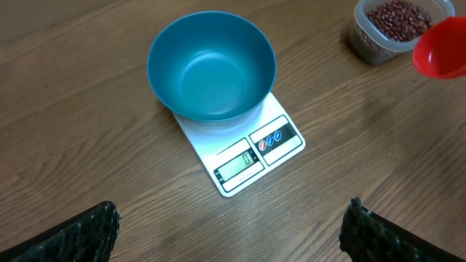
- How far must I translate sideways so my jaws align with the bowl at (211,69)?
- Something like 0.035 metres to the left.
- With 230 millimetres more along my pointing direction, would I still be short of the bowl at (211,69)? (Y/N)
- Y
